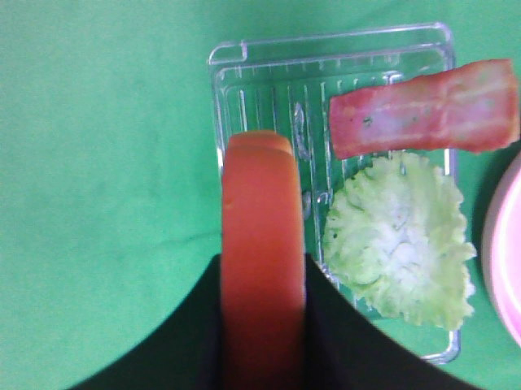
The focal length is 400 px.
the lettuce at pixel (396, 248) grasp width (centimetres) ... 9.0
distance camera to the lettuce at pixel (396, 248) (centimetres) ... 27.5
